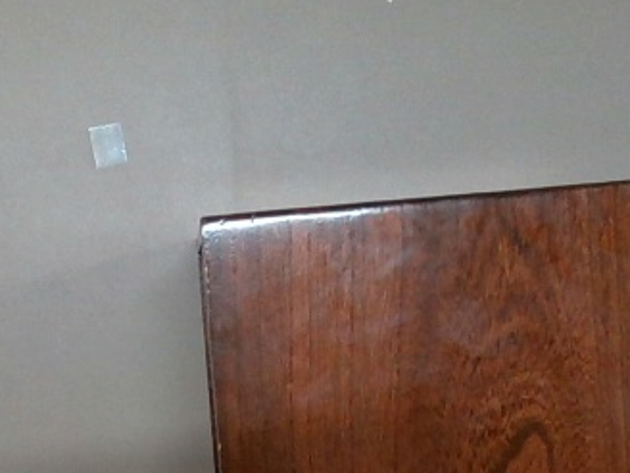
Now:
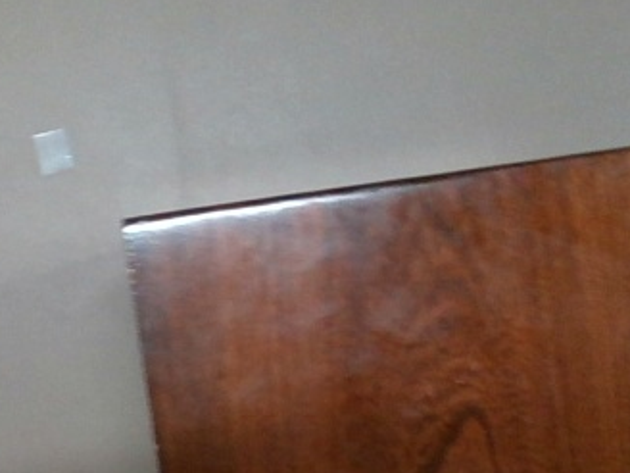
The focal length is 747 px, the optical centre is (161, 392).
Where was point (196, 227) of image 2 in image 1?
[274, 229]
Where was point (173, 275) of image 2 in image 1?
[248, 276]
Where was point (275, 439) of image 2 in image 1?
[338, 444]
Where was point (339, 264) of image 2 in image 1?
[413, 274]
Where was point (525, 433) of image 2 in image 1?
[586, 451]
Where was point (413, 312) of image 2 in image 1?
[484, 325]
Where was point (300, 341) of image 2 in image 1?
[370, 348]
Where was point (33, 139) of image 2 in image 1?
[89, 132]
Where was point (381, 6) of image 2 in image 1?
[444, 19]
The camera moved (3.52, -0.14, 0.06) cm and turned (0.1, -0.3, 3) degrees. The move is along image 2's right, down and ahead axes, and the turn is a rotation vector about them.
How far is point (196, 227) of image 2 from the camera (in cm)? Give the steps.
In image 1: (274, 229)
Lens distortion: small
Without the rotation = (274, 229) rotated by (-0.1, 0.3, -3) degrees = (269, 224)
Shift in x = 269 - 196 = 73 px
Pixels from centre = 269 - 161 = 108 px
Depth = (focal length * move right - pixels from centre * move ahead) / shift = (747 * 3.52 - 108 * 0.06) / 73 = (2629.44 - 6.48) / 73 = 2622.96 / 73 = 35.9 cm
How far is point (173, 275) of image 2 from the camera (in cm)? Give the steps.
In image 1: (248, 276)
Lens distortion: small
Without the rotation = (248, 276) rotated by (-0.1, 0.3, -3) degrees = (246, 273)
Shift in x = 246 - 173 = 73 px
Pixels from centre = 246 - 161 = 85 px
Depth = (focal length * move right - pixels from centre * move ahead) / shift = (747 * 3.52 - 85 * 0.06) / 73 = (2629.44 - 5.1) / 73 = 2624.34 / 73 = 35.9 cm
